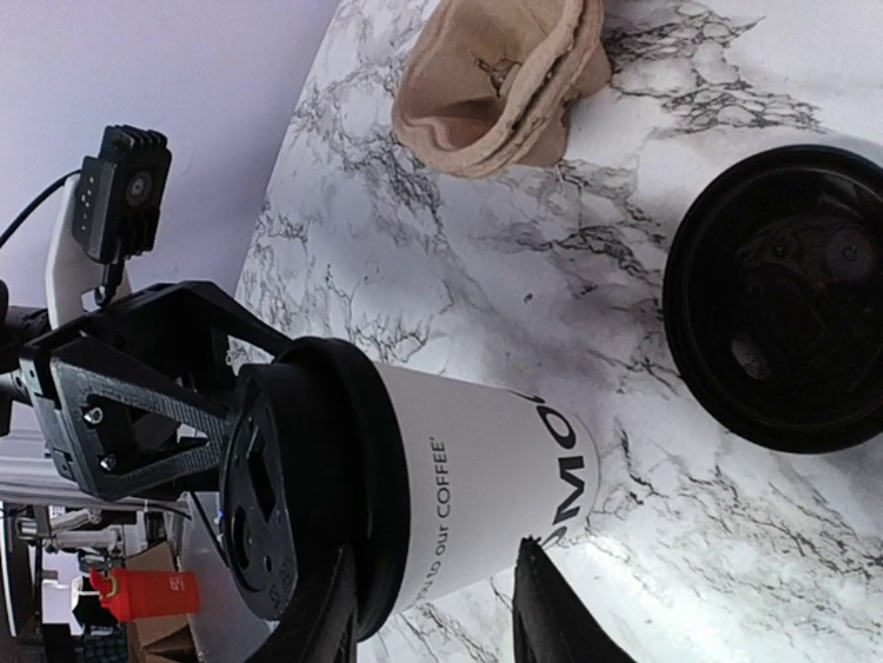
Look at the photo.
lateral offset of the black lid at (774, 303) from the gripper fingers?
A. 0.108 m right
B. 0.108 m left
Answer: A
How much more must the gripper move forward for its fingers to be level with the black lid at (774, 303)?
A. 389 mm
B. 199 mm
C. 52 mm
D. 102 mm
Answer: C
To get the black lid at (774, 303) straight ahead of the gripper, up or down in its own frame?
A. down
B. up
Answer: B
